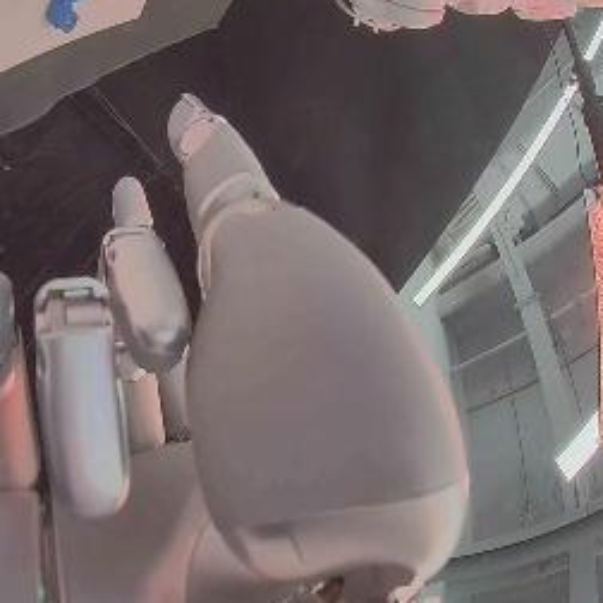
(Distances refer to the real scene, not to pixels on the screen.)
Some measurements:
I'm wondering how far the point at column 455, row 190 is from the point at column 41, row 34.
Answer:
1.376 m
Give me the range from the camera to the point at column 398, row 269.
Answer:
That's 1.346 m.
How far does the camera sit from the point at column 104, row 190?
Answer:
The point at column 104, row 190 sits about 0.687 m away.
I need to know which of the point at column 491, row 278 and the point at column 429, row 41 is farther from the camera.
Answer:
The point at column 491, row 278.
